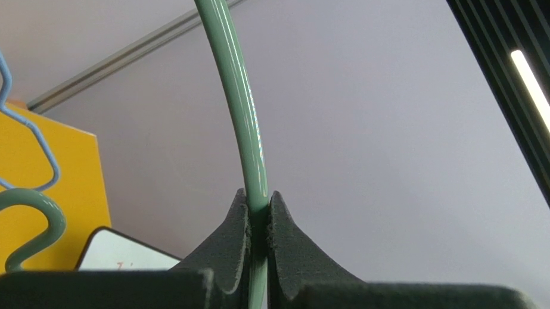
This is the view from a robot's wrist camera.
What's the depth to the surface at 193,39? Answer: It's roughly 0.870 metres from the lens.
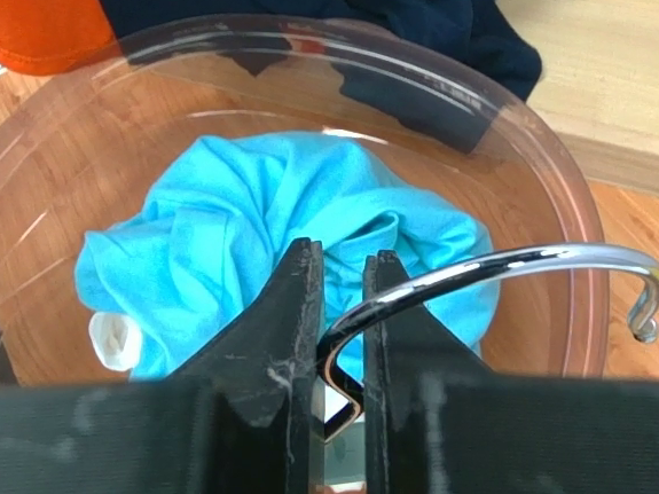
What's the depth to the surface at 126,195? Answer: It's roughly 0.619 metres from the lens.
